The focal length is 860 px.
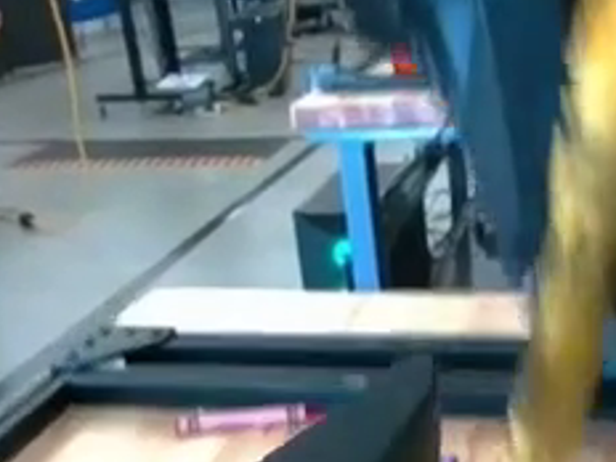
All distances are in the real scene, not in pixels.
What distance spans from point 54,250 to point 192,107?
2323mm

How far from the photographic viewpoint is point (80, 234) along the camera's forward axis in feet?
13.088

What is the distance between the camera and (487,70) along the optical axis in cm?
10.0

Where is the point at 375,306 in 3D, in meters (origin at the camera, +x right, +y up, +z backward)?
(0.056, -0.061, -0.701)

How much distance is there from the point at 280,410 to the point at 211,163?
14.324 feet

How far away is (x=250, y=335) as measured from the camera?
25.38 inches

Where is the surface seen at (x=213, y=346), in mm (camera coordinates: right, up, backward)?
(-62, -82, -641)

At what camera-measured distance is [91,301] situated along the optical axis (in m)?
3.257

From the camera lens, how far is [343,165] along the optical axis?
1.653 m

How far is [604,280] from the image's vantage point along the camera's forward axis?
3.48 inches

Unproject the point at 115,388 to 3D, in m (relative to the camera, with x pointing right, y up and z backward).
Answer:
(-0.121, -0.105, -0.611)

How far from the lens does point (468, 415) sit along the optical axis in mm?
525

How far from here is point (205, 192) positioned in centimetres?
437.1

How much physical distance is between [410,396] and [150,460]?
47.7cm

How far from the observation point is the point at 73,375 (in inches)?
24.70
